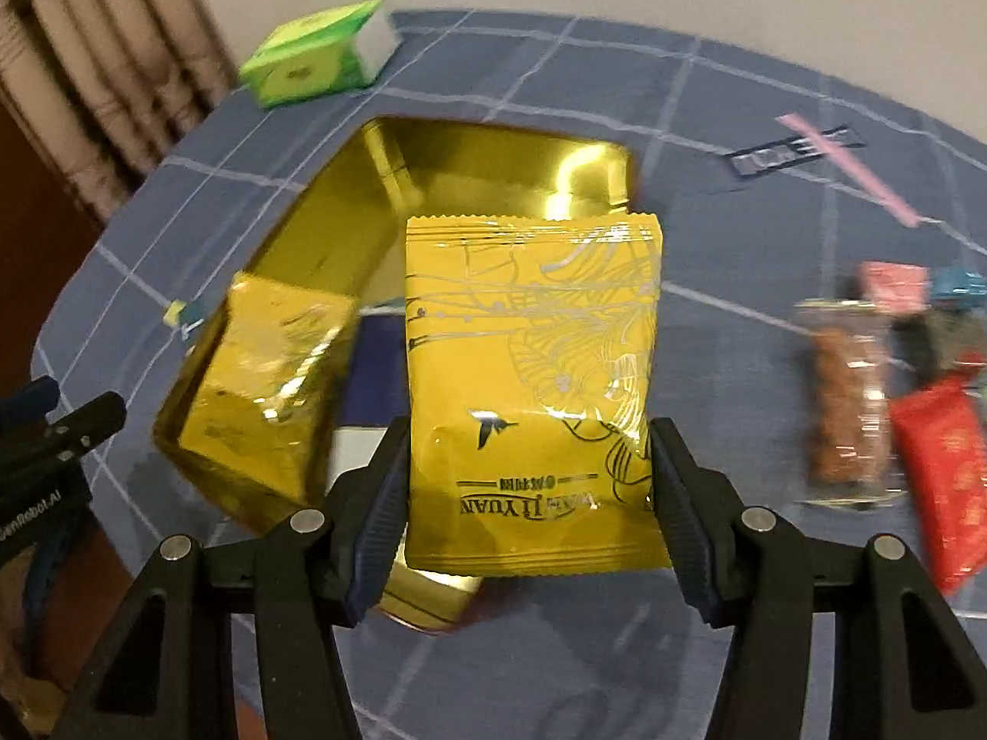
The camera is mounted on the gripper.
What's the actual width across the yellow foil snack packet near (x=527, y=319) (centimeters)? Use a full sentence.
The physical width of the yellow foil snack packet near (x=527, y=319) comes out to 5.5 cm.

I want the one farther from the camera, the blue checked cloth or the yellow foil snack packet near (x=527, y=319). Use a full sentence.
Given the blue checked cloth and the yellow foil snack packet near (x=527, y=319), the farther one from the lens is the blue checked cloth.

